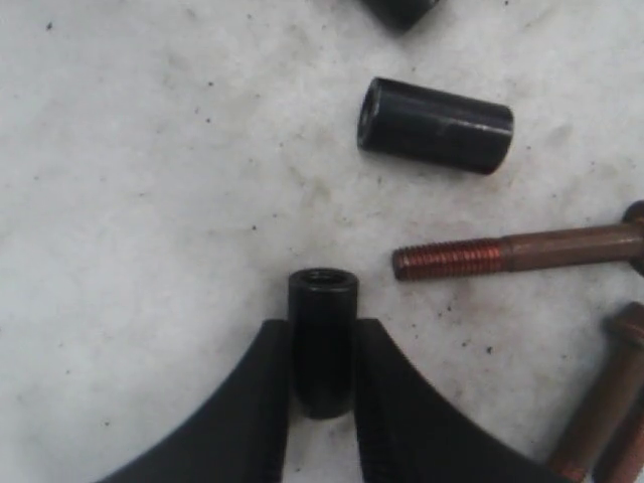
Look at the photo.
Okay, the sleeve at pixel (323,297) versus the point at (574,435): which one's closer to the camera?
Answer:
the sleeve at pixel (323,297)
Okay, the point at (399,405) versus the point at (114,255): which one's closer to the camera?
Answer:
the point at (399,405)
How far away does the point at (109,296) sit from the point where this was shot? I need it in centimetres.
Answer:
~12.6 cm
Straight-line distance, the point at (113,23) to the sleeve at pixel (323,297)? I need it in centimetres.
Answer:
~8.2 cm
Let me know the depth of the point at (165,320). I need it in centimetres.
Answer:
~12.9 cm
